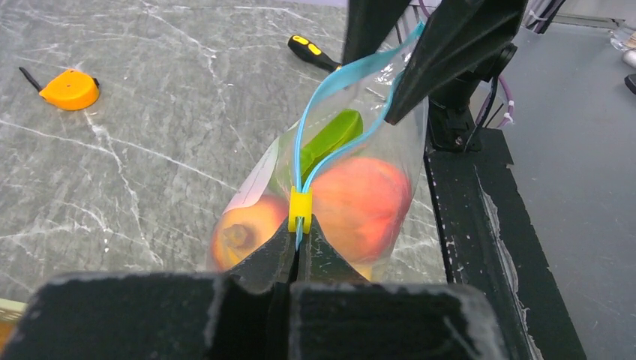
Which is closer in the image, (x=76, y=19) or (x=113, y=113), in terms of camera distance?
(x=113, y=113)

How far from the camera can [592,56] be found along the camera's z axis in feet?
2.057

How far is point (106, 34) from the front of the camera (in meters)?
0.528

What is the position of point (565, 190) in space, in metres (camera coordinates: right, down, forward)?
(0.333, 0.012, 0.430)

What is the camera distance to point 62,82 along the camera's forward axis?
0.430m

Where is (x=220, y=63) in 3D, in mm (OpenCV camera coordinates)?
(-154, -189, 513)

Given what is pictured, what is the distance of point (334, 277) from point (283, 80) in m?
0.466

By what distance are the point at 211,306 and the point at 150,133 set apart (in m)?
0.448

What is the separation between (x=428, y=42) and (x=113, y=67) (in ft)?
1.656

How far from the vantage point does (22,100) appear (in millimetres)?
433

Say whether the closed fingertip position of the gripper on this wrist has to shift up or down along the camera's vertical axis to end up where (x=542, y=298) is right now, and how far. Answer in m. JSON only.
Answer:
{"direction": "down", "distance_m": 0.106}

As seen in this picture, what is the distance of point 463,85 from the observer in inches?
17.44

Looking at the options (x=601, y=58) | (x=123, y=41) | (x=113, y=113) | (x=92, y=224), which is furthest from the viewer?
(x=601, y=58)

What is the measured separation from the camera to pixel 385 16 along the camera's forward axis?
17.9cm

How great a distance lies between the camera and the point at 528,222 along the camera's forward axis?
394mm

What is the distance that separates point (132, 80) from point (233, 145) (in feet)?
0.651

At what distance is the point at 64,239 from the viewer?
0.334 m

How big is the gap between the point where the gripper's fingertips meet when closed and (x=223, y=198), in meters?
0.251

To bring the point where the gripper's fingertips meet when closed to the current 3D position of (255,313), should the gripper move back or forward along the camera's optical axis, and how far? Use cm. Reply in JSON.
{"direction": "back", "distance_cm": 10.4}

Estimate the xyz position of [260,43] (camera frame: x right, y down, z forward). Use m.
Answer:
(-0.097, -0.238, 0.553)

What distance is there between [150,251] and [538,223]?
45.1 cm

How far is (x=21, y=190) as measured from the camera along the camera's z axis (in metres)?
0.360

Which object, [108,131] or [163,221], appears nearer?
[163,221]

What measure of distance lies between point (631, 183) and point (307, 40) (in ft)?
1.698

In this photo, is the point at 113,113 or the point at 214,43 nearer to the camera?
the point at 113,113

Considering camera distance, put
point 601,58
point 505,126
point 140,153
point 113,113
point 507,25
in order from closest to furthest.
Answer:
1. point 507,25
2. point 140,153
3. point 113,113
4. point 505,126
5. point 601,58

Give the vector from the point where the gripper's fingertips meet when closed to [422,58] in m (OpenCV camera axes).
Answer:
(0.056, -0.076, 0.003)
